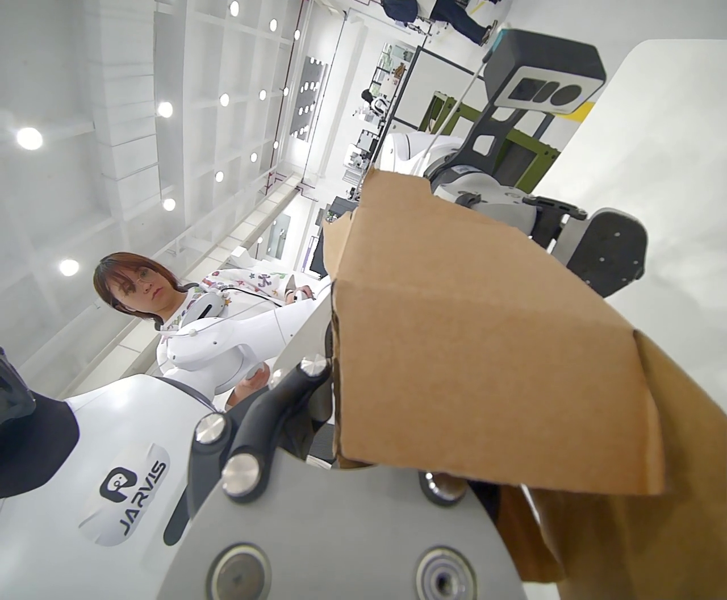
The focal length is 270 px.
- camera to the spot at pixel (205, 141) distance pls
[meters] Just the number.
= 4.90
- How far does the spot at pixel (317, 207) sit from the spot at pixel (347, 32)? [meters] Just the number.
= 3.48
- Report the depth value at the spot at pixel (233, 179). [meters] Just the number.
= 6.03
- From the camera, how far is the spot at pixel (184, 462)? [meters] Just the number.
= 0.30
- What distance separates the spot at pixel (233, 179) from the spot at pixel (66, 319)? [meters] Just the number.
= 4.04
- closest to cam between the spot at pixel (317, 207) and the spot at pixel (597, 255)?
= spot at pixel (597, 255)
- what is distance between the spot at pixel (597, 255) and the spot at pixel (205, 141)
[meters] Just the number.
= 6.24
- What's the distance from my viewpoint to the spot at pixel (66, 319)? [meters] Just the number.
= 3.84
